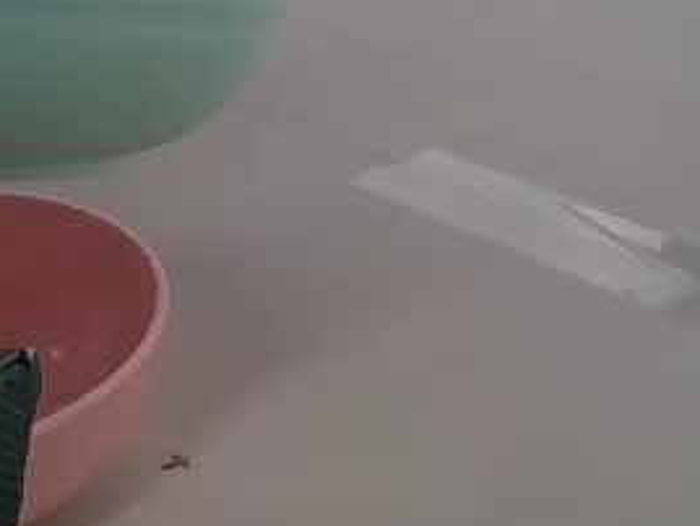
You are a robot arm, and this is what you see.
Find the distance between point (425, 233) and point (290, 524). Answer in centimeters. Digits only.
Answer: 16.8
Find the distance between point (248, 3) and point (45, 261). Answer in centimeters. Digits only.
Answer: 12.2
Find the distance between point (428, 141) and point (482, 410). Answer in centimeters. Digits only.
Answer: 19.4
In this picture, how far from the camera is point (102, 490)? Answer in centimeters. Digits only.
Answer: 27.8
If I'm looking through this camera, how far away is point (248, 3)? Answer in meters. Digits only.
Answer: 0.227
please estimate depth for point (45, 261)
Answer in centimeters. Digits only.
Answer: 30.9
